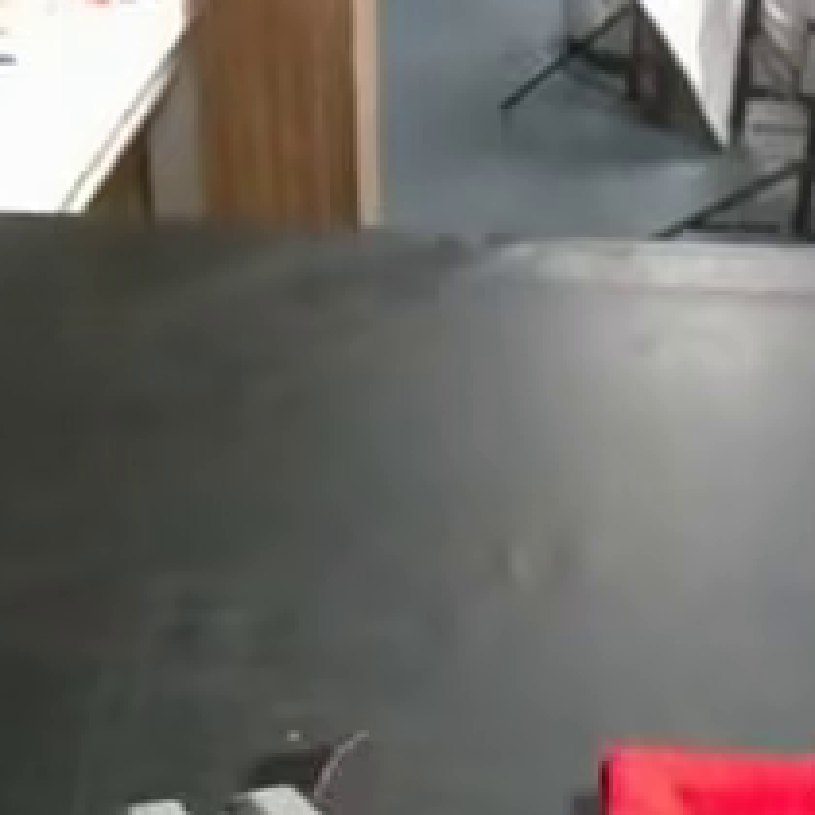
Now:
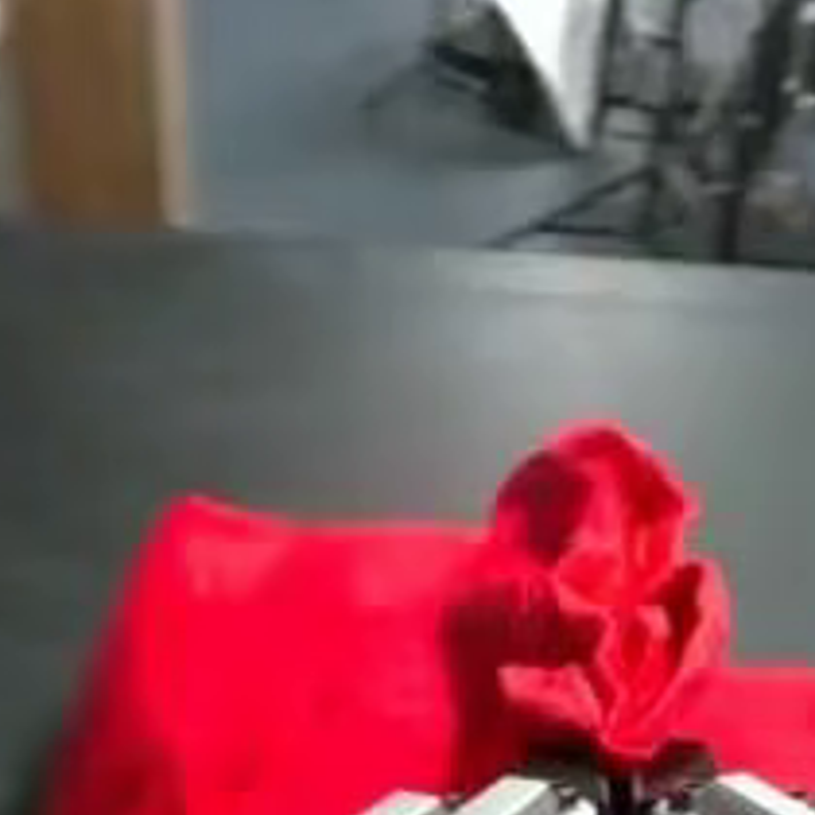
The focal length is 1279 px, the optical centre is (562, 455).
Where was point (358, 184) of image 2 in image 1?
[503, 186]
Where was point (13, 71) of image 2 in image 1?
[196, 76]
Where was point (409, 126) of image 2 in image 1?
[546, 125]
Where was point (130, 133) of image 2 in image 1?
[320, 137]
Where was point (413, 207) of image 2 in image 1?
[559, 208]
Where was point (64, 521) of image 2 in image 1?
[373, 565]
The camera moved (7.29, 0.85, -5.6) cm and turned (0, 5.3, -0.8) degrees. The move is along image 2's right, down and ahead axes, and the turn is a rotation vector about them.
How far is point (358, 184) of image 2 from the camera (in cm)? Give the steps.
Same point in image 1: (503, 186)
Lens distortion: small
With the camera's turn undone = (503, 186) rotated by (0, -5.3, 0.8) degrees = (387, 182)
Shift in x = 387 − 358 = 29 px
Pixels from centre = 387 − 562 = -175 px
Depth = (focal length × move right − pixels from centre × move ahead) / shift = (1279 × 7.29 − (-175) × (-5.6)) / 29 = (9323.91 − 980) / 29 = 8343.91 / 29 = 287.7 cm
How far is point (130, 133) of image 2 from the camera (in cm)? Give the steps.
Same point in image 1: (320, 137)
Lens distortion: small
With the camera's turn undone = (320, 137) rotated by (0, -5.3, 0.8) degrees = (200, 126)
Shift in x = 200 − 130 = 70 px
Pixels from centre = 200 − 562 = -362 px
Depth = (focal length × move right − pixels from centre × move ahead) / shift = (1279 × 7.29 − (-362) × (-5.6)) / 70 = (9323.91 − 2027.2) / 70 = 7296.71 / 70 = 104.2 cm
